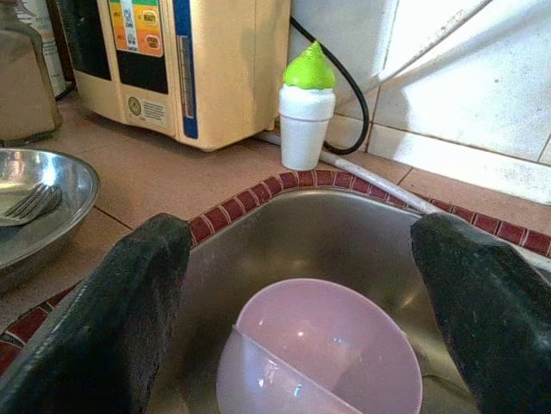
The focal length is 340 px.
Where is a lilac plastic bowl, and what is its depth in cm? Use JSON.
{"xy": [318, 325], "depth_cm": 28.6}
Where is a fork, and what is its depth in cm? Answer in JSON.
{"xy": [43, 198], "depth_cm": 25.6}
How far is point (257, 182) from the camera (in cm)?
32.4
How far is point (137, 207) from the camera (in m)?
0.270
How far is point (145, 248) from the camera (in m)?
0.071
